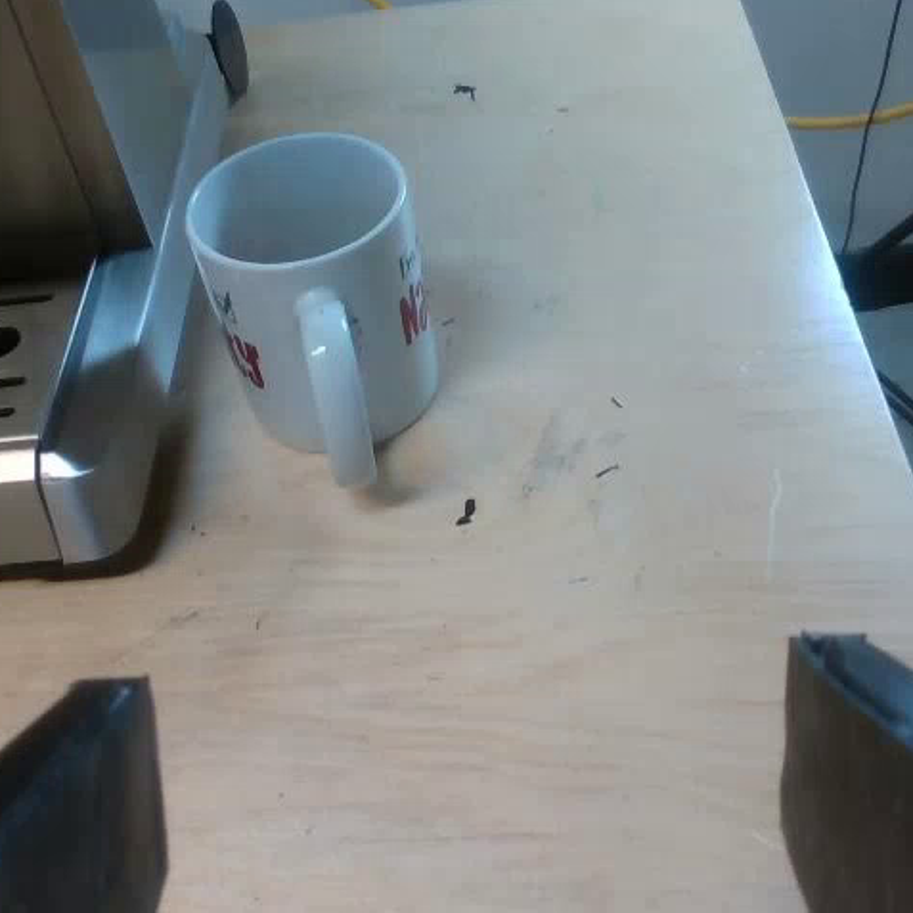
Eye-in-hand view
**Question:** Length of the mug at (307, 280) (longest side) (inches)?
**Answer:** 5.4 in

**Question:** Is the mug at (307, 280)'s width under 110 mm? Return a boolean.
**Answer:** true

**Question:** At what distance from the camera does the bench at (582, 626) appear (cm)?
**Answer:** 39.9 cm

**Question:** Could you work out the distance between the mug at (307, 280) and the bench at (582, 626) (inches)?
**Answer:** 6.0 in

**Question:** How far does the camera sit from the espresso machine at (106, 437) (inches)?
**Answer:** 16.3 in

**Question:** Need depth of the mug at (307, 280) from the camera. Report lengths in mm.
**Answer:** 400 mm

